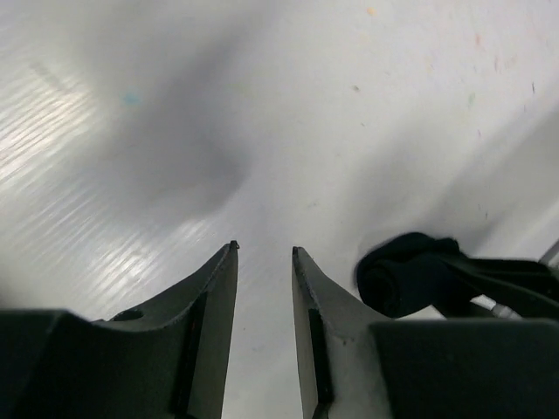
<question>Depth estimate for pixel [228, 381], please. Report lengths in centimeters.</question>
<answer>24.1 centimeters</answer>
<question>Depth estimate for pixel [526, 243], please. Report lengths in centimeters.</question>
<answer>33.8 centimeters</answer>
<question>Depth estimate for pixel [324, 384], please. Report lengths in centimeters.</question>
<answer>5.8 centimeters</answer>
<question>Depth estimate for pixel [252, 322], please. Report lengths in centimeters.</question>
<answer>23.3 centimeters</answer>
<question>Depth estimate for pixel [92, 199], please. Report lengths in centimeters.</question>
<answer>17.0 centimeters</answer>
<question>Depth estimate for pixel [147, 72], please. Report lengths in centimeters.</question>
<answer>16.3 centimeters</answer>
